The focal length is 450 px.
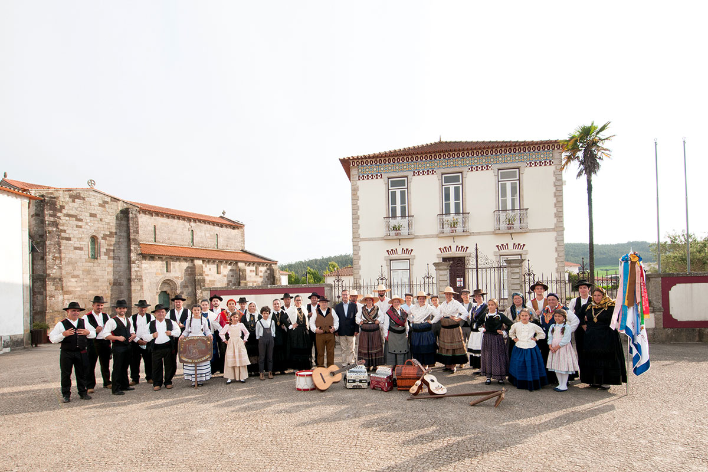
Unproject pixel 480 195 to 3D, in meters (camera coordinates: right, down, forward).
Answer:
(5.30, -1.69, 18.73)

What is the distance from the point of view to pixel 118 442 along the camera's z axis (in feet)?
17.4

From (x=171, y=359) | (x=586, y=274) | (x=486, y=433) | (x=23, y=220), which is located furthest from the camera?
(x=23, y=220)

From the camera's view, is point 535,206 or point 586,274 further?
point 535,206

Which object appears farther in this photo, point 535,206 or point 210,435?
point 535,206

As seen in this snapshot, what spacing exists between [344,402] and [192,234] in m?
30.3

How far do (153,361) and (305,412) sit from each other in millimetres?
3539

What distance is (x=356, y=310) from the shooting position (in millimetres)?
9961

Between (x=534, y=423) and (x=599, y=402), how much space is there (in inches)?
68.3

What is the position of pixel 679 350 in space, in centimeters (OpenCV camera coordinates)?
(801, 283, 1101)

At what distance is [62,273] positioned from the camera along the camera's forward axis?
23.5m

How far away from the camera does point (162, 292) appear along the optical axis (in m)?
28.9

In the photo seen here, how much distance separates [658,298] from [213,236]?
103ft

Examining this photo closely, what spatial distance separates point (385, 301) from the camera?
380 inches

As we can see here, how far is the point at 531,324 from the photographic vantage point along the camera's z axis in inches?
290

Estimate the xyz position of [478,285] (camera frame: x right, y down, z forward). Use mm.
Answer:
(4444, 1784, 16000)

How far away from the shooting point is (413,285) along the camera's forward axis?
59.8 ft

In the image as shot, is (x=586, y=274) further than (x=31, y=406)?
Yes

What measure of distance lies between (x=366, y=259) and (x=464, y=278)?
415 cm

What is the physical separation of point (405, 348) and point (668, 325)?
8650mm

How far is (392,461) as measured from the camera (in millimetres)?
4473

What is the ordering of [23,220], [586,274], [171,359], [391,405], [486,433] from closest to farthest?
[486,433] < [391,405] < [171,359] < [586,274] < [23,220]

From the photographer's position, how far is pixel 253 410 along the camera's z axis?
21.3ft
